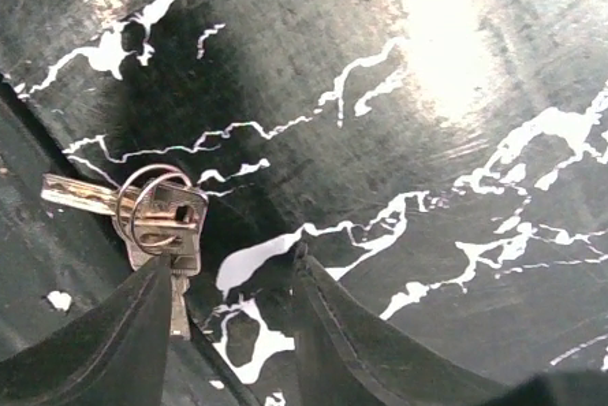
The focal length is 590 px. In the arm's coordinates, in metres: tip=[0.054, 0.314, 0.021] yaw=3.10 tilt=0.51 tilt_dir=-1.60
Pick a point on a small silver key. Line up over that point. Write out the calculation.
Small silver key: at (157, 211)
Where the gripper would land: (229, 256)
Gap right in the image ≈ -0.018 m
Gap up in the image ≈ 0.014 m
Image right, in the arm's axes = (cos(yaw), sin(yaw)) = (cos(3.10), sin(3.10)) = (-0.999, 0.042)
Image up, in the arm's axes = (-sin(yaw), cos(yaw)) = (-0.042, -0.999)
Move = gap right × image right + gap up × image up = -0.018 × (-0.999, 0.042) + 0.014 × (-0.042, -0.999) = (0.017, -0.015) m
Goal = tip + move = (0.054, 0.314) + (0.017, -0.015) = (0.071, 0.299) m
Length of the move = √(0.017² + (-0.015)²) = 0.023 m
Lined up to begin with (within 0.02 m)? 0.023 ≥ 0.02, so no
